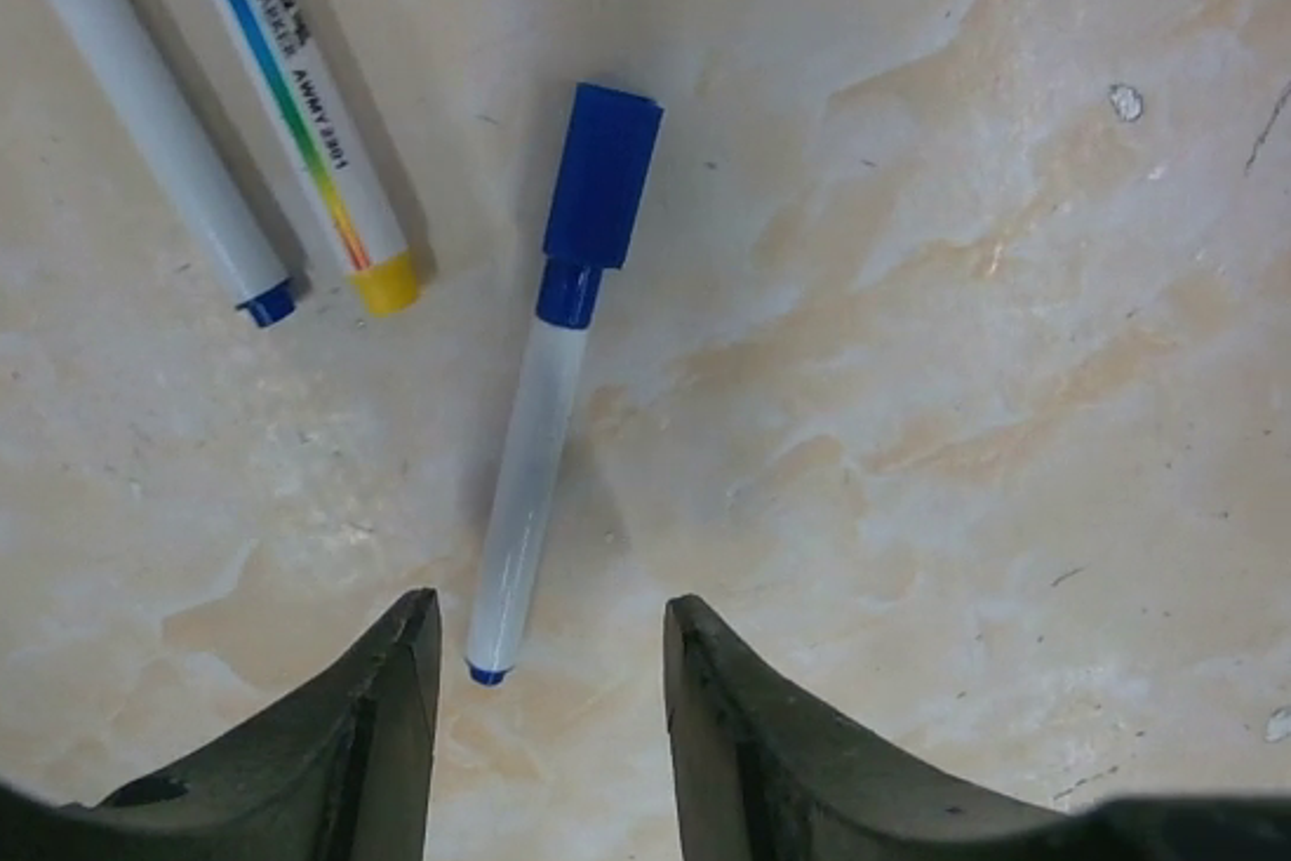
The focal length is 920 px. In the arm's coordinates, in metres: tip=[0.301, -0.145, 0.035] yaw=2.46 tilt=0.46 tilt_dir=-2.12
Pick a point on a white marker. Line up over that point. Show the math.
White marker: pixel (534, 466)
Where the gripper would land: (564, 560)
Error right in the image ≈ -0.004 m
Error up in the image ≈ 0.020 m
Image right, in the arm's axes = (cos(yaw), sin(yaw)) = (cos(2.46), sin(2.46)) = (-0.777, 0.630)
Image up, in the arm's axes = (-sin(yaw), cos(yaw)) = (-0.630, -0.777)
Move = error right × image right + error up × image up = -0.004 × (-0.777, 0.630) + 0.020 × (-0.630, -0.777) = (-0.009, -0.018) m
Target = tip + move = (0.301, -0.145) + (-0.009, -0.018) = (0.292, -0.163) m
Distance to move = √((-0.009)² + (-0.018)²) = 0.02012 m
Lined up before moving (within 0.02 m)? 0.02012 ≥ 0.02, so no
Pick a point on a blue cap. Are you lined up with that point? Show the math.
Blue cap: pixel (600, 172)
Where the gripper would land: (564, 560)
Error right in the image ≈ 0.006 m
Error up in the image ≈ 0.068 m
Image right, in the arm's axes = (cos(yaw), sin(yaw)) = (cos(2.46), sin(2.46)) = (-0.777, 0.630)
Image up, in the arm's axes = (-sin(yaw), cos(yaw)) = (-0.630, -0.777)
Move = error right × image right + error up × image up = 0.006 × (-0.777, 0.630) + 0.068 × (-0.630, -0.777) = (-0.048, -0.049) m
Target = tip + move = (0.301, -0.145) + (-0.048, -0.049) = (0.253, -0.194) m
Distance to move = √((-0.048)² + (-0.049)²) = 0.069 m
Lined up (within 0.02 m)? 0.069 ≥ 0.02, so no
